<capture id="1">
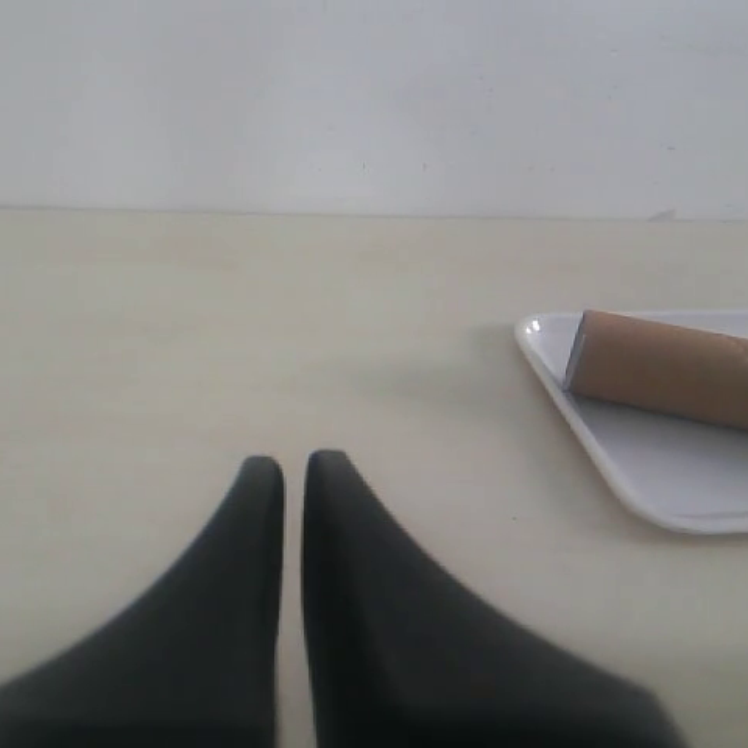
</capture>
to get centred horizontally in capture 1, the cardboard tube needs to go left.
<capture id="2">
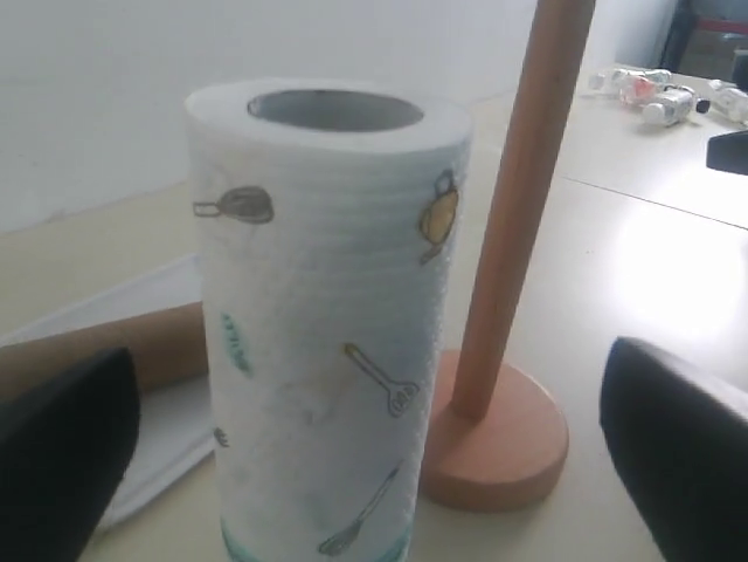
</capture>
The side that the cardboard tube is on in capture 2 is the left.
